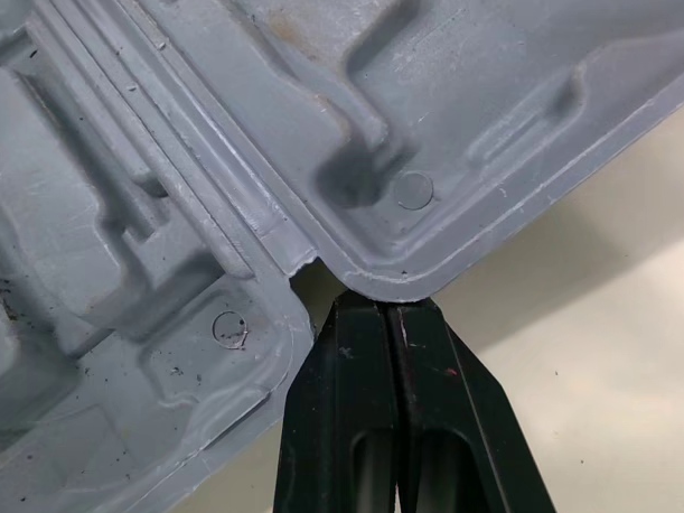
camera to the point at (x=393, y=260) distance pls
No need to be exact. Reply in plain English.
Its depth is about 9 cm.
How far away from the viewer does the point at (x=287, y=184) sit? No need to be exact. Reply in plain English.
That's 9 cm.
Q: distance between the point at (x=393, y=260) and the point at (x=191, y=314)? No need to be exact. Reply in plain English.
Around 5 cm.
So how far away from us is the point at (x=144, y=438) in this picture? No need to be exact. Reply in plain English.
10 cm from the camera.
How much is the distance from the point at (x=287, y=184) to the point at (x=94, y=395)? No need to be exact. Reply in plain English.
My estimate is 7 cm.
